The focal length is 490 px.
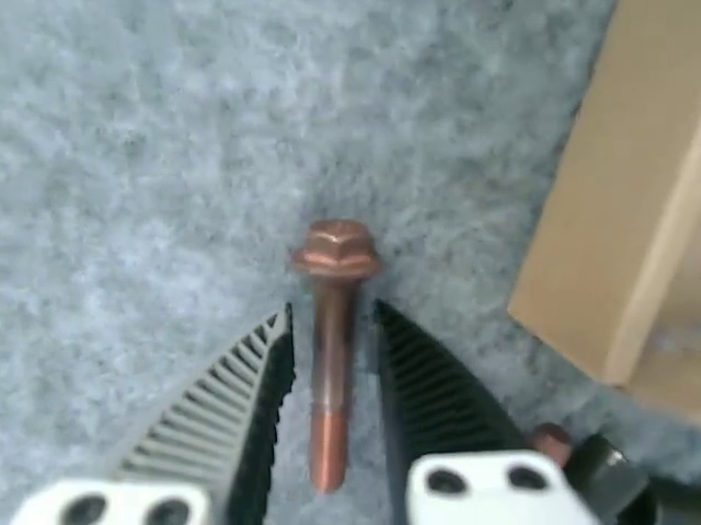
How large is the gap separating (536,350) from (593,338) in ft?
0.117

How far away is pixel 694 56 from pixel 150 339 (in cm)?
12.5

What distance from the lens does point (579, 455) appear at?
0.136 metres

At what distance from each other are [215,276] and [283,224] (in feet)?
0.066

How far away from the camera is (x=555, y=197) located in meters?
0.117

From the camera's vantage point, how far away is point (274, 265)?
11.6 cm

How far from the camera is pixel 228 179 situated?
0.366 feet

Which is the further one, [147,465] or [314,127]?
[314,127]

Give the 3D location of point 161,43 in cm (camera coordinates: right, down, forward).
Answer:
(-3.9, -4.7, 10.5)

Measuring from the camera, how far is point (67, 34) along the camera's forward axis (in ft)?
0.337

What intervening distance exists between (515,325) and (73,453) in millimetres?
118

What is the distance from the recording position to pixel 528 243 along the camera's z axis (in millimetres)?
123

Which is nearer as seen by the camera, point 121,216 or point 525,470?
point 525,470

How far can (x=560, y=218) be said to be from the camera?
113 millimetres

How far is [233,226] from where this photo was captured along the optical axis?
0.114 m

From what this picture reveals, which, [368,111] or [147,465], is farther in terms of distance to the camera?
[368,111]

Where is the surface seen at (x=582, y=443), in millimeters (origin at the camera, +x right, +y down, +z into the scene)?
(64, 49, 136)
